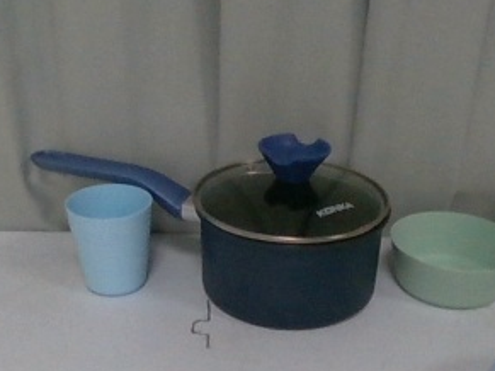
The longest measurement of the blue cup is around 10 cm.
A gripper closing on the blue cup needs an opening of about 6 cm.
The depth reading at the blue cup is 63 cm.
